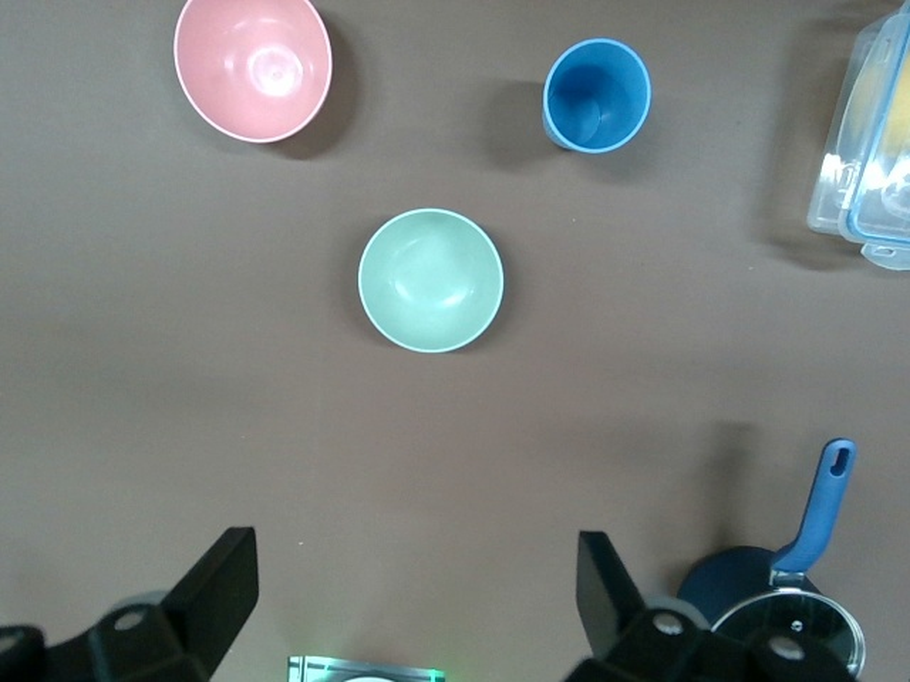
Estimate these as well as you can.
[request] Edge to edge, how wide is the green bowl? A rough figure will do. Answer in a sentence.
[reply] The green bowl is approximately 14 cm in width.
